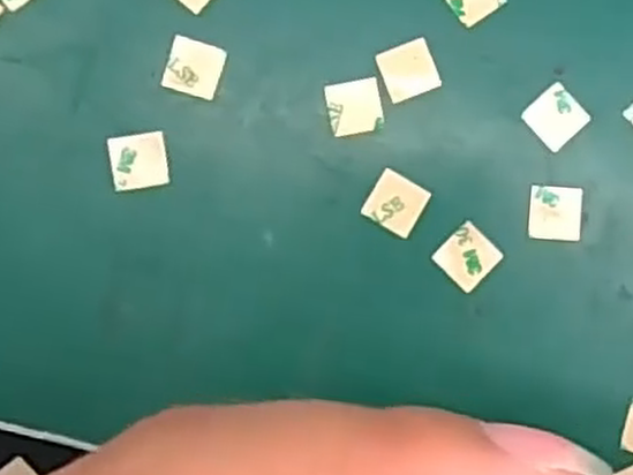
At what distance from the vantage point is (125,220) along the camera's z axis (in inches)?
10.40

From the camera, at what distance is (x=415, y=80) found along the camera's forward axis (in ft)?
0.842

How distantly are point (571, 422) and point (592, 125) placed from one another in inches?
3.45

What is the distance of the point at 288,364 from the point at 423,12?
4.29 inches

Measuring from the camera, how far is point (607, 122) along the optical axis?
0.830 feet

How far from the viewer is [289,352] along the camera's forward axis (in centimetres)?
25.9

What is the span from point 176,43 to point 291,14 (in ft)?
0.110

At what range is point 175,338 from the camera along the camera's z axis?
263 mm

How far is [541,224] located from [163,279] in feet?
0.360

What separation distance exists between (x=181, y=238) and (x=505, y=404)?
0.344 feet

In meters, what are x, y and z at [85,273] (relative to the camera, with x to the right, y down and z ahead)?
(-0.064, 0.010, 0.265)

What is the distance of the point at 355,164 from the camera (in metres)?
0.259

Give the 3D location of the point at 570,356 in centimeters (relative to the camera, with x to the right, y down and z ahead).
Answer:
(7.5, 3.5, 25.8)

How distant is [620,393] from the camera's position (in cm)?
25.7

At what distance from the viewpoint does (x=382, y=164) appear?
25.9cm

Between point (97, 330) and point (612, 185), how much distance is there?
0.505 feet

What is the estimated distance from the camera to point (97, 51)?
26.2 cm

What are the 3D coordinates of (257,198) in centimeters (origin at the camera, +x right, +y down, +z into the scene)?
(-1.6, -1.1, 26.1)
